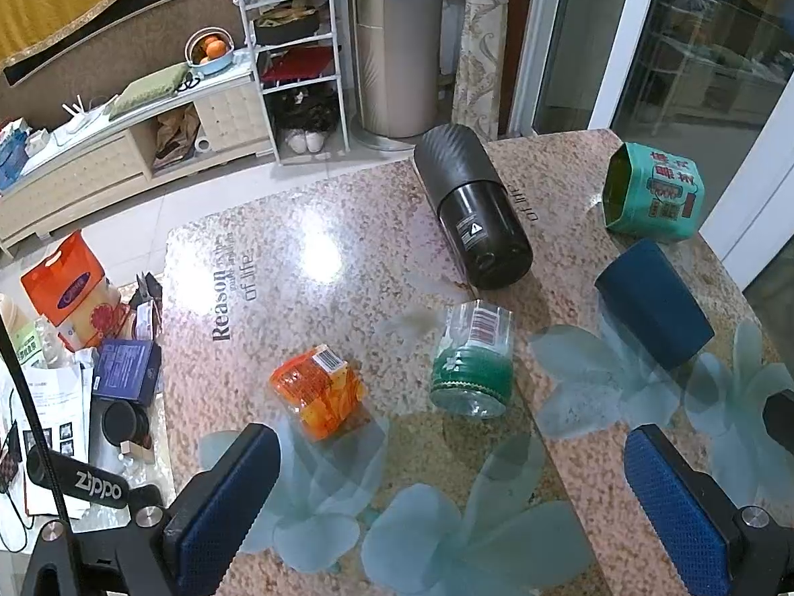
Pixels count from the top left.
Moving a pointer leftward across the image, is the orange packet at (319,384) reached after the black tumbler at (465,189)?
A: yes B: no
A

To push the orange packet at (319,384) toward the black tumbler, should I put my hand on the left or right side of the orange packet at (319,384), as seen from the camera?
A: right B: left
B

